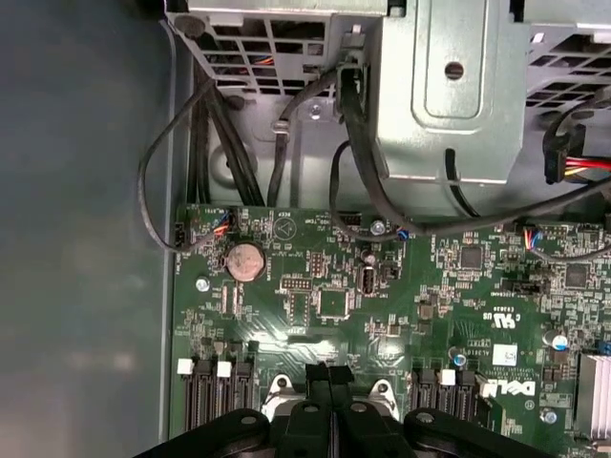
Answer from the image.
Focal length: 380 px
Query: Note to self: check how much farther the surface at 543,326 is from the camera than the surface at 497,159. Use centimetres. Leave out the unit.
Result: 8.3
Query: Checking: how far is the surface at 224,190 from my camera right now (centimetres)? Leave out the unit.
Result: 22.2
Query: How far away does the surface at 65,355 sit from the point where this was shot (centimetres)? Leave out the unit.
Result: 12.1
Query: How much is the distance from the surface at 65,355 to the surface at 129,364 (centimetres)? Leave out the unit.
Result: 5.1
Query: Which is farther away in this picture, the surface at 317,128 or the surface at 453,95?
Result: surface at 317,128
Query: How far does the surface at 129,364 lie from the point of view of this shot (centimetres)? Leave out the unit.
Result: 16.8
